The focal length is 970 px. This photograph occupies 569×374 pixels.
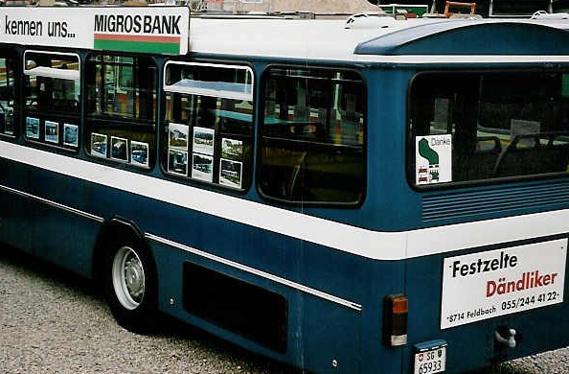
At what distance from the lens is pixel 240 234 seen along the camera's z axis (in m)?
5.84

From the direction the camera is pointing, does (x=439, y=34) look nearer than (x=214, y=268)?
Yes

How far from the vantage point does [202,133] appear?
6229 mm

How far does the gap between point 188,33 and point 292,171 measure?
1425 mm

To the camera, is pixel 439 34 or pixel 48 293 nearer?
pixel 439 34

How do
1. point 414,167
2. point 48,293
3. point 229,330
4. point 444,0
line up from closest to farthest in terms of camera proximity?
point 414,167
point 229,330
point 48,293
point 444,0

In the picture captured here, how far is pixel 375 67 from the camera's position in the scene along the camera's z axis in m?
4.93

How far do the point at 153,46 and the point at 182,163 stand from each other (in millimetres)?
882

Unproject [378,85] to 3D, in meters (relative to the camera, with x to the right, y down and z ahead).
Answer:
(0.48, -0.51, 4.93)

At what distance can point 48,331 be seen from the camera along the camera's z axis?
7124 millimetres

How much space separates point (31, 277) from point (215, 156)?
332cm

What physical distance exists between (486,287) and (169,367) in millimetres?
2195

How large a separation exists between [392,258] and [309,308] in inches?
25.7

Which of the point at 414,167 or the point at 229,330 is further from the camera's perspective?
the point at 229,330

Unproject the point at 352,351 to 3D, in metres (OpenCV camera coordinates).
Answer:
(0.35, 0.86, 5.13)

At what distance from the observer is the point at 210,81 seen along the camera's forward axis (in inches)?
242

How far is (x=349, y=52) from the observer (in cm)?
508

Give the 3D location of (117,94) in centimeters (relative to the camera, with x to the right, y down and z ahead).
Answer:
(-124, -68, 716)

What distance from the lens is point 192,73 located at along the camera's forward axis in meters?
6.34

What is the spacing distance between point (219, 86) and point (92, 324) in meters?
2.34

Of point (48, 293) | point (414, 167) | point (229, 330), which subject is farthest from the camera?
point (48, 293)

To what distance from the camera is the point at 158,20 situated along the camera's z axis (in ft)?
21.8

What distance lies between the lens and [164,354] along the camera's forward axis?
21.7ft
